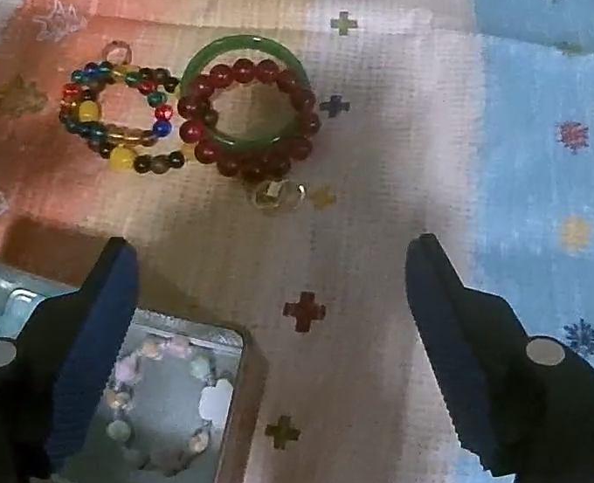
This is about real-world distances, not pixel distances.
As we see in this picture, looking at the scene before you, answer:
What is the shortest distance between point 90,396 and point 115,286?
0.03 m

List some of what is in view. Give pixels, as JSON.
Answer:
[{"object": "green bangle", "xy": [235, 52]}, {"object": "grey metal tin", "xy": [226, 474]}, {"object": "dark red bead bracelet", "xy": [252, 120]}, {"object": "multicoloured bead bracelet", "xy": [121, 120]}, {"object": "small ring", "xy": [279, 195]}]

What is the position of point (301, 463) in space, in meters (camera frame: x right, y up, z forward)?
(0.003, -0.100, 0.227)

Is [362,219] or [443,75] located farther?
[443,75]

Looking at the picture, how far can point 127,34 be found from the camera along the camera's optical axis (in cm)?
30.8

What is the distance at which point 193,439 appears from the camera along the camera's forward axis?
0.23 m

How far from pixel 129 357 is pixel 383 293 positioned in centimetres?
12.2

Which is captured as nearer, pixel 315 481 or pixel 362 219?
pixel 315 481

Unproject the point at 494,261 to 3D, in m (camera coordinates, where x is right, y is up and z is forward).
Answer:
(0.098, -0.013, 0.256)

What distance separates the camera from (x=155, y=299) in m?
0.26

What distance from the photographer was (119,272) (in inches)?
4.30

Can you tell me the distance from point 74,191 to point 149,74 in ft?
0.28

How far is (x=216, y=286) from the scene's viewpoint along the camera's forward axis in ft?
0.85

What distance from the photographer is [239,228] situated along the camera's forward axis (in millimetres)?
268

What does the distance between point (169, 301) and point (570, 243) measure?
0.674 feet

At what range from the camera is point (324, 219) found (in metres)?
0.27

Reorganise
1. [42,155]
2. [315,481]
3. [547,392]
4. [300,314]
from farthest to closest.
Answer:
[42,155] > [300,314] > [315,481] > [547,392]

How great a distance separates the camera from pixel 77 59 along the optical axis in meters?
0.30
